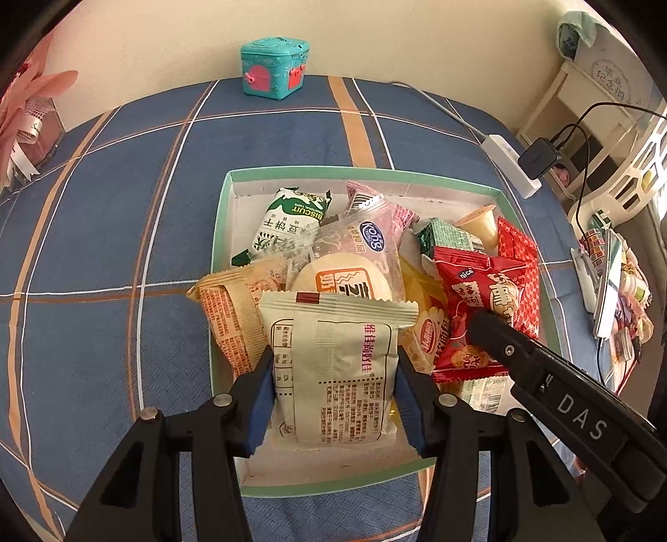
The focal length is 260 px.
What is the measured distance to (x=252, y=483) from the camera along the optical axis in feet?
0.394

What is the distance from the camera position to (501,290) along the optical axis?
123 millimetres

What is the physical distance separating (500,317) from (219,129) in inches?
12.80

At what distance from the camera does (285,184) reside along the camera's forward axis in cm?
20.4

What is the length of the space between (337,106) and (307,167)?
0.171m

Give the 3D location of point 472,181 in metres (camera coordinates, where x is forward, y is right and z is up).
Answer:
(0.275, 0.180, 0.136)

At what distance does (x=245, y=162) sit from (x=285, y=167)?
0.206ft

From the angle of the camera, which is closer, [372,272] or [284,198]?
[372,272]

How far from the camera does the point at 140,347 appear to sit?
0.485 feet

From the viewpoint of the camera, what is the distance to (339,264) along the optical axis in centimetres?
11.4

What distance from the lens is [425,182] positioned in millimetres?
224

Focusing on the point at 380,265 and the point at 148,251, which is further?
the point at 148,251

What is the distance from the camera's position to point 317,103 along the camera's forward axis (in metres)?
0.283

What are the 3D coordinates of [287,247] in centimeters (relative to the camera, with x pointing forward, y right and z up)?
(16.5, -2.9, 2.6)

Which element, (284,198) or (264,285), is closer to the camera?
(264,285)

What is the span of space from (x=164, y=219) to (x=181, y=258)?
0.050 m

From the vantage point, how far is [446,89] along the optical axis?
37.1 centimetres

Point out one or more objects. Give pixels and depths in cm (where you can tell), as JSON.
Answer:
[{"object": "cream snack packet", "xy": [337, 367], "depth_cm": 9.9}, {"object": "small teal toy chest", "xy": [274, 69], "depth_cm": 23.5}, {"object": "shallow box", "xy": [225, 200], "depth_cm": 17.7}, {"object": "blue checked cloth", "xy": [104, 233]}, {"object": "orange-brown packet", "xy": [234, 321], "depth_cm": 11.9}]
